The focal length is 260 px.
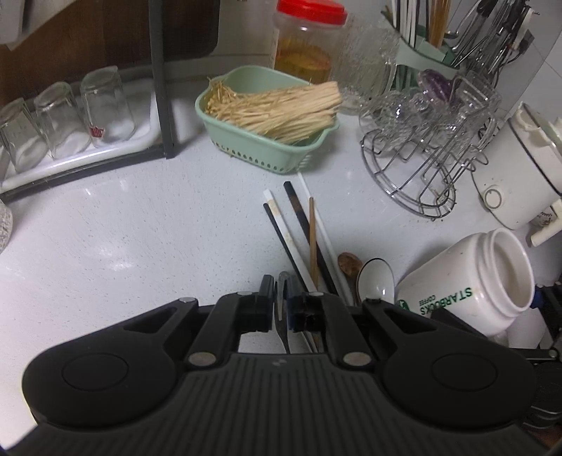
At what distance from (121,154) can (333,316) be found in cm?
26.8

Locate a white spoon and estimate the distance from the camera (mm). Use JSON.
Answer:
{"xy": [376, 280], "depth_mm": 226}

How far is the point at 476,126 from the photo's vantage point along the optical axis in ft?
0.999

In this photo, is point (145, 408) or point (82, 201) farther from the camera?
point (82, 201)

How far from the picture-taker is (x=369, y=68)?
30.4 centimetres

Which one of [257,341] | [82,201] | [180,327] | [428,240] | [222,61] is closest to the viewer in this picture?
[180,327]

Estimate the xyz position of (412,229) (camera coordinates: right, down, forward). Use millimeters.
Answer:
(159, 10, 292)

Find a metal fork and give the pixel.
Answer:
[281, 326]

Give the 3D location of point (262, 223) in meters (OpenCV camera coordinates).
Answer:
(-0.017, 0.003, 0.255)

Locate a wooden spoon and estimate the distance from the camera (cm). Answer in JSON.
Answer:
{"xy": [349, 262], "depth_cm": 24.8}

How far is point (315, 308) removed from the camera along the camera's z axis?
0.104 meters

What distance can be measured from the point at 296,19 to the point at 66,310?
391 mm

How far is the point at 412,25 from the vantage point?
10.10 inches

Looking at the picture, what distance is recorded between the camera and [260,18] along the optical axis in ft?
0.989

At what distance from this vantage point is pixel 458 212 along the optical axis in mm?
331

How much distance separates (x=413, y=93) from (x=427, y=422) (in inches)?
12.57

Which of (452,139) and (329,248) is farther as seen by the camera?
(452,139)

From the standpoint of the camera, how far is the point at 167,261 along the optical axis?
0.708 feet

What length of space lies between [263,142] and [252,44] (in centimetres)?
23.5

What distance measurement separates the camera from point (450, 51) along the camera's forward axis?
34.5cm

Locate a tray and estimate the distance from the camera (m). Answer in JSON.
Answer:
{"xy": [142, 128], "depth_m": 0.272}
